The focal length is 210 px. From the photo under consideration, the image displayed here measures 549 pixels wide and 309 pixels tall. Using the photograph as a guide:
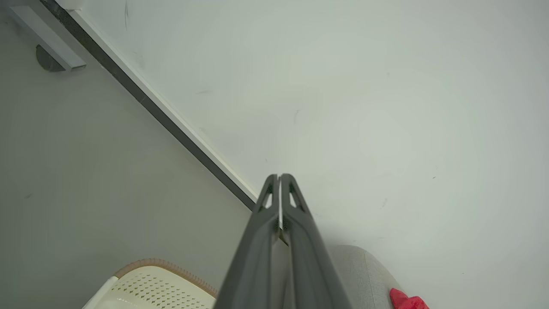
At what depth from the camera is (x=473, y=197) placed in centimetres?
63.5

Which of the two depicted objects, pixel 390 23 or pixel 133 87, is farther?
pixel 133 87

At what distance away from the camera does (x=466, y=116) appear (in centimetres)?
51.5

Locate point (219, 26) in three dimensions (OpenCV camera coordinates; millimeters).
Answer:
(-130, -336, 498)

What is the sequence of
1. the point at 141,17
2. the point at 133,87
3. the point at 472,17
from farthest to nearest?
the point at 133,87
the point at 141,17
the point at 472,17

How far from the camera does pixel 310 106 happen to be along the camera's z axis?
0.568m

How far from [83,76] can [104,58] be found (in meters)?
0.084

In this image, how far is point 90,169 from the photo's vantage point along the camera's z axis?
1.490 ft

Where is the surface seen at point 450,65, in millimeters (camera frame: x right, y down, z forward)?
(410, -232, 461)

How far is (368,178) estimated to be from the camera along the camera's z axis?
0.663 meters

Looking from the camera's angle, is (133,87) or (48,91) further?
(133,87)

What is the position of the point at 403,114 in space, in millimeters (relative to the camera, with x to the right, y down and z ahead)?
(342, -133, 539)

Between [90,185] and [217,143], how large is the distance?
0.344 meters

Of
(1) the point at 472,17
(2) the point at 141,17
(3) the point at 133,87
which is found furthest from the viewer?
(3) the point at 133,87

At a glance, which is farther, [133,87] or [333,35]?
[133,87]

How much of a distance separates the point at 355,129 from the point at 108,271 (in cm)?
66.4

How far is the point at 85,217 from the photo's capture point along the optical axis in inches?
16.02

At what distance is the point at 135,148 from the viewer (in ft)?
1.852

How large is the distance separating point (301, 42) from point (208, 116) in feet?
1.098

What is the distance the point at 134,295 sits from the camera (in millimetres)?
317

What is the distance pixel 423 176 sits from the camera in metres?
0.626

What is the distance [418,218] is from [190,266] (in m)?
0.748

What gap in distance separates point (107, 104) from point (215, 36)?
347 millimetres
